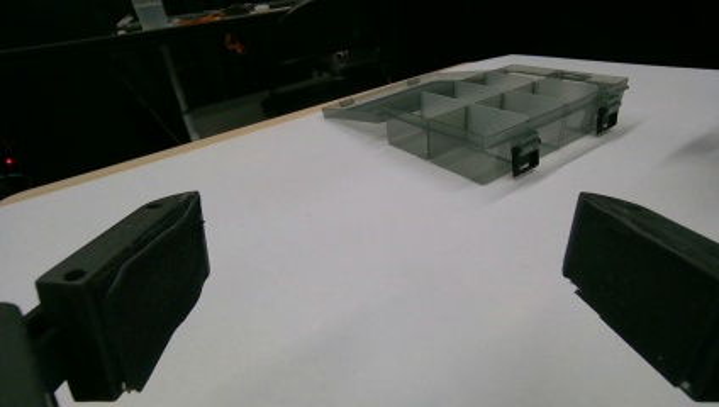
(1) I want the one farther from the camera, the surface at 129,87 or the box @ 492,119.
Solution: surface at 129,87
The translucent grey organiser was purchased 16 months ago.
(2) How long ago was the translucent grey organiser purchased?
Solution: 16 months ago
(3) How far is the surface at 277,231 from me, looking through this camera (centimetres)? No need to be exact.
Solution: 27
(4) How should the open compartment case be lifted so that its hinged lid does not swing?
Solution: Close and latch the lid first.
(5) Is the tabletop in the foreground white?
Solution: Yes, it is white.
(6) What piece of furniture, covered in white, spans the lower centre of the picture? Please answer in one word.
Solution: Table
